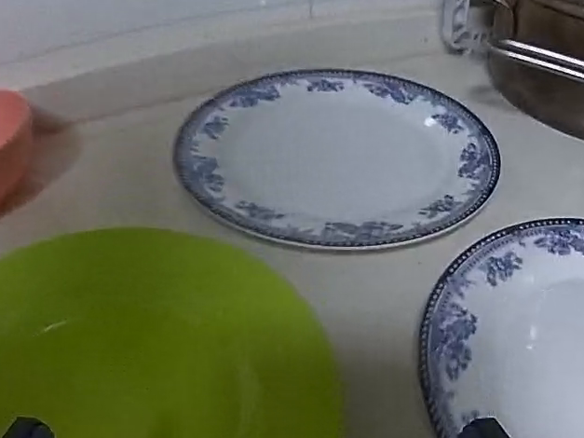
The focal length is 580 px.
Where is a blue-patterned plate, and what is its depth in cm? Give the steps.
Position in the image: (342, 160)
Endpoints: (175, 145), (498, 173)
Size in pixels = sqrt((498 - 175)^2 + (173 - 145)^2) = 324 px
Physical size ≈ 20.2 cm
Distance from the camera = focal length * physical size / size in pixels = 580 * 20.2 / 324 = 36.2 cm
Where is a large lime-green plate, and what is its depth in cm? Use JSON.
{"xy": [182, 378], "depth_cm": 23.8}
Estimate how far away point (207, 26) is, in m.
0.417
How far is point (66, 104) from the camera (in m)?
0.406
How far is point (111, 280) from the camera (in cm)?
27.5
